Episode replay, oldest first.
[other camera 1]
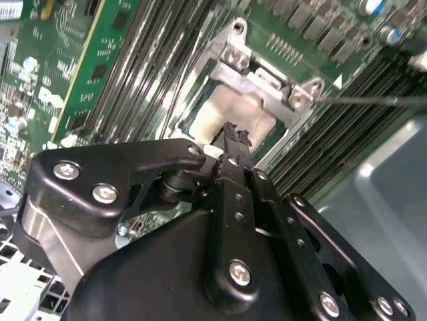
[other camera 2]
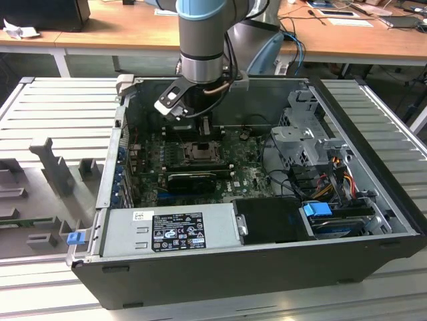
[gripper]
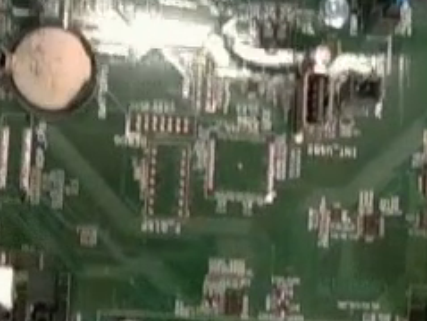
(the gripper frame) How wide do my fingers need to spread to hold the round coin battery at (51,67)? I'd estimate 2.2 cm.
